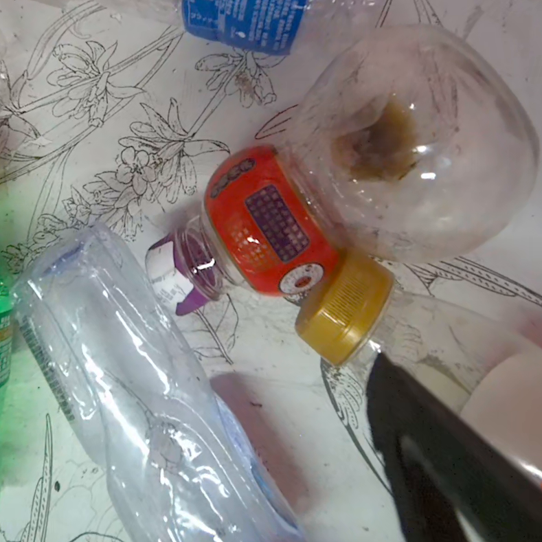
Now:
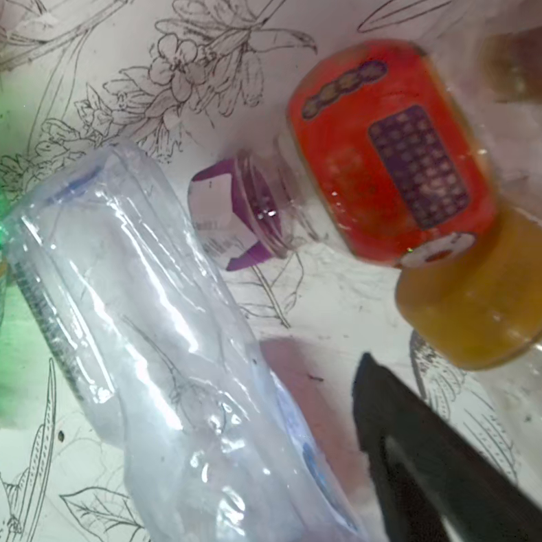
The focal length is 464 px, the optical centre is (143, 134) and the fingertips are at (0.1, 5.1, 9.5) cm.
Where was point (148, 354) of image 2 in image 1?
[126, 397]
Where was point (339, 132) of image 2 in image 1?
[230, 205]
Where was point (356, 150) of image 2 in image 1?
[240, 215]
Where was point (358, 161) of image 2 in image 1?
[241, 222]
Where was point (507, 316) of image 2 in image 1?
[349, 320]
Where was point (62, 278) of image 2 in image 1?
[58, 324]
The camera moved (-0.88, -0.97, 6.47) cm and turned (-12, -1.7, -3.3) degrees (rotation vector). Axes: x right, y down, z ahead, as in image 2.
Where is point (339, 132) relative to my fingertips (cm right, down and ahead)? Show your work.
In image 1: (230, 205)
Lens distortion: small
With the camera's turn undone = (230, 205) rotated by (12, 1.7, 3.3) degrees = (242, 113)
Parallax in x = 242 - 339 = -97 px
Pixels from centre = 242 - 143 = 99 px
Depth = (focal length × move right - pixels from centre × move ahead) / parallax = (464 × (-0.88) - 99 × 6.47) / (-97) = (-408.32 - 640.53) / (-97) = -1048.85 / (-97) = 10.8 cm
Right of the camera = (x - centre x) × depth / focal length = (339 - 143) × 10.8 / 464 = 4.6 cm
Down from the camera = (y - centre y) × depth / focal length = (132 - 134) × 10.8 / 464 = 0.0 cm
From the fingertips = (right, down, depth) - fingertips = (4.6, 0.0, 10.8) - (0.1, 5.1, 9.5) = (4.5, -5.1, 1.3) cm
Between the fingers? no
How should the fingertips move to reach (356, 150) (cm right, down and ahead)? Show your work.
In image 1: (240, 215)
Lens distortion: small
With the camera's turn undone = (240, 215) rotated by (12, 1.7, 3.3) degrees = (251, 123)
Parallax in x = 251 - 356 = -105 px
Pixels from centre = 251 - 143 = 108 px
Depth = (focal length × move right - pixels from centre × move ahead) / parallax = (464 × (-0.88) - 108 × 6.47) / (-105) = (-408.32 - 698.76) / (-105) = -1107.08 / (-105) = 10.5 cm
Right of the camera = (x - centre x) × depth / focal length = (356 - 143) × 10.5 / 464 = 4.8 cm
Down from the camera = (y - centre y) × depth / focal length = (150 - 134) × 10.5 / 464 = 0.4 cm
From the fingertips = (right, down, depth) - fingertips = (4.8, 0.4, 10.5) - (0.1, 5.1, 9.5) = (4.7, -4.7, 1.0) cm
Between the fingers? no
